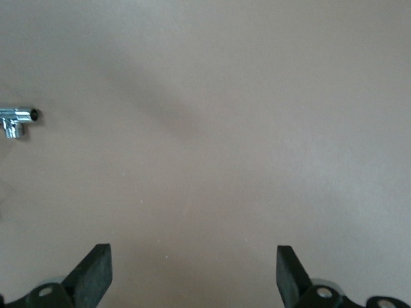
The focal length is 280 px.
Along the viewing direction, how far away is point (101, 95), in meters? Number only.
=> 0.341
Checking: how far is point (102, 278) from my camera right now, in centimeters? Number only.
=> 14.0
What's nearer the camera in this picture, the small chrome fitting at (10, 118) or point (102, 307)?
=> small chrome fitting at (10, 118)
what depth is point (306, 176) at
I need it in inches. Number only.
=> 13.7
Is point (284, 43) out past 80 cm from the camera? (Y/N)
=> N
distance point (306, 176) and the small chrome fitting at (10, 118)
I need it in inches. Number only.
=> 14.3
